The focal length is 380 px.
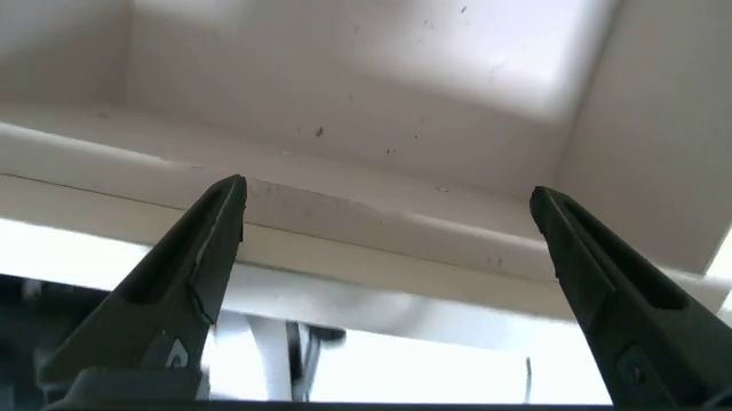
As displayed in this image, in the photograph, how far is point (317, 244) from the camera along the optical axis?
0.151 meters

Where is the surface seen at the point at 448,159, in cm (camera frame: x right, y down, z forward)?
(6.5, -3.4, 28.3)

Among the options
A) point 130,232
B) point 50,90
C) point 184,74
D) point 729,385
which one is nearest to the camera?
point 729,385

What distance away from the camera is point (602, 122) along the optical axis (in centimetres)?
25.4

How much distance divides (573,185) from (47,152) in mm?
299

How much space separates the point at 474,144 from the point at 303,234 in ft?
0.579

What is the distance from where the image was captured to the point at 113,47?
0.234 meters

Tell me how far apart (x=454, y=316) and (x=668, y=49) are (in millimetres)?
208

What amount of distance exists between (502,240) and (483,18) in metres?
0.178

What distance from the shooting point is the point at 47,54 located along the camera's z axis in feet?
0.628

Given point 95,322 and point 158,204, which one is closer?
point 95,322

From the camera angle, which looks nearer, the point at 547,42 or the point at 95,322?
the point at 95,322

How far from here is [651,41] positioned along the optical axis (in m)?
0.226

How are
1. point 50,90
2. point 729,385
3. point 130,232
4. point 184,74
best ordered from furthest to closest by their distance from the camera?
point 184,74 > point 50,90 > point 130,232 > point 729,385

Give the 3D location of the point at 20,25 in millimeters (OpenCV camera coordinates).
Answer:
(-162, -85, 178)

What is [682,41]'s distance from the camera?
207mm

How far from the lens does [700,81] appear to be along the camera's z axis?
0.192m

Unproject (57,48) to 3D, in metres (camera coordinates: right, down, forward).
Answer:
(-0.161, -0.082, 0.197)

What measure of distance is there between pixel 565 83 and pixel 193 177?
0.858 feet

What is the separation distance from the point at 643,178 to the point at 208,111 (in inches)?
10.99

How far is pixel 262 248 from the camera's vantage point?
14.1 centimetres

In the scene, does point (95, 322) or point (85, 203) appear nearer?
point (95, 322)

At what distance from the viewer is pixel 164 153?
0.512 ft
